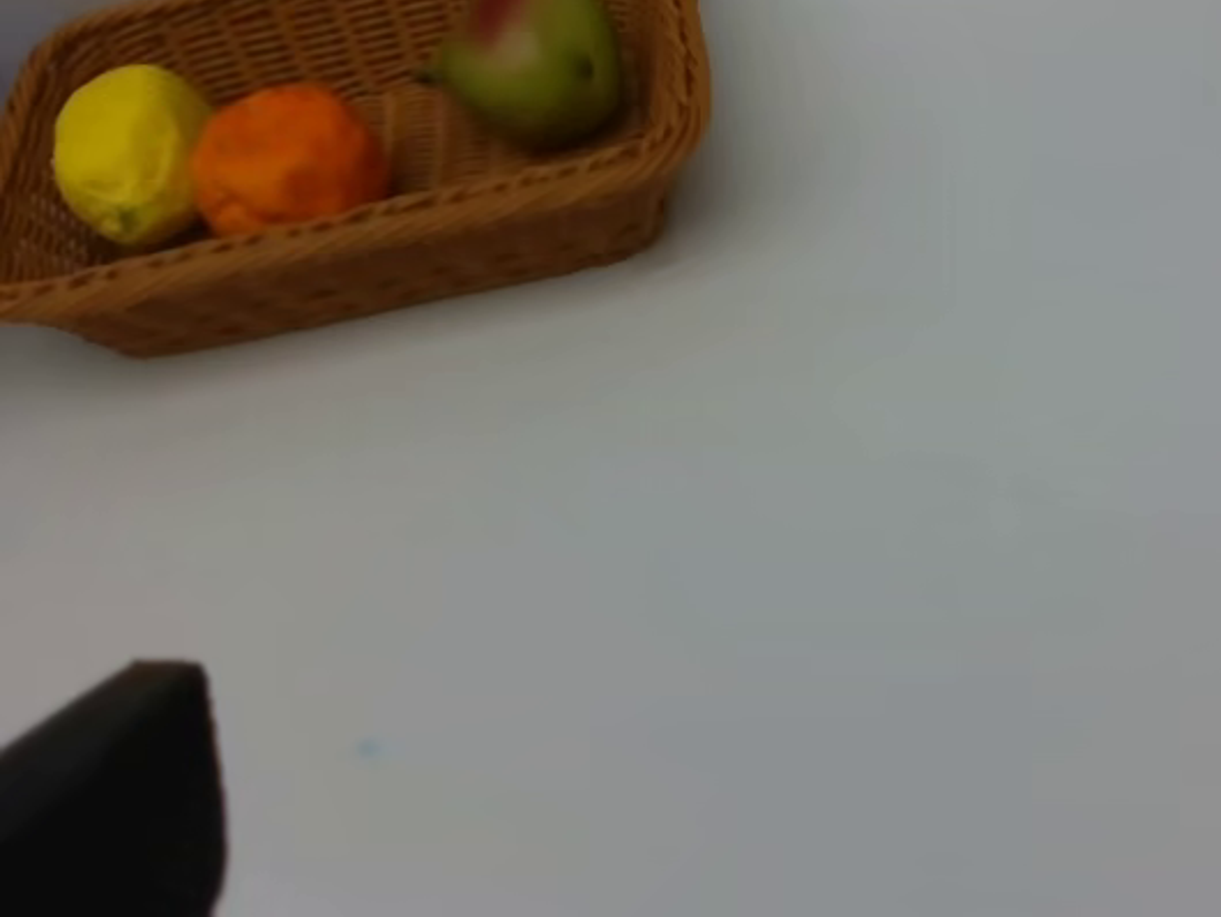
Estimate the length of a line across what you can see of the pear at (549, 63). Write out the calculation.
Real span: about 7.0 cm
Edges: (472, 4), (613, 112)
Apparent span = sqrt((613 - 472)^2 + (112 - 4)^2) = 178 px
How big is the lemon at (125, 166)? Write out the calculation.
Real span: about 7.4 cm
Edges: (114, 240), (141, 65)
Apparent span = sqrt((141 - 114)^2 + (240 - 65)^2) = 177 px
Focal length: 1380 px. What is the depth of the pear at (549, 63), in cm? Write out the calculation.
Distance from the camera = focal length * real span / apparent span = 1380 * 7.0 / 178 = 54.3 cm
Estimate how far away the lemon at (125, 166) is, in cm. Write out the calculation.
Distance from the camera = focal length * real span / apparent span = 1380 * 7.4 / 177 = 57.7 cm
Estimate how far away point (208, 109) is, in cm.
59.2
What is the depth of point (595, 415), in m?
0.505
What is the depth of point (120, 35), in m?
0.627
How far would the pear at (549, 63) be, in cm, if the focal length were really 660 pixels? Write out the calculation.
Distance from the camera = focal length * real span / apparent span = 660 * 7.0 / 178 = 26.0 cm
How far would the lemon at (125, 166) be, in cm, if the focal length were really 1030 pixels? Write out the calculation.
Distance from the camera = focal length * real span / apparent span = 1030 * 7.4 / 177 = 43.1 cm
